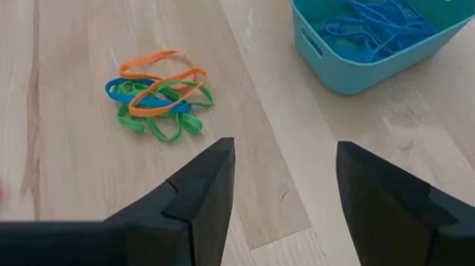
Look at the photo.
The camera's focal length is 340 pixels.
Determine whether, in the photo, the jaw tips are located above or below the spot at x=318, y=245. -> Above.
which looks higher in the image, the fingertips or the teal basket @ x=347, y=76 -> The teal basket @ x=347, y=76.
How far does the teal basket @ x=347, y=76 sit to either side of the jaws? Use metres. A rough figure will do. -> 0.06 metres right.
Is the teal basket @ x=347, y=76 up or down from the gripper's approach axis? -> Down.
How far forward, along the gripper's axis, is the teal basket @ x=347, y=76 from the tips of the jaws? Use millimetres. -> 165 millimetres.
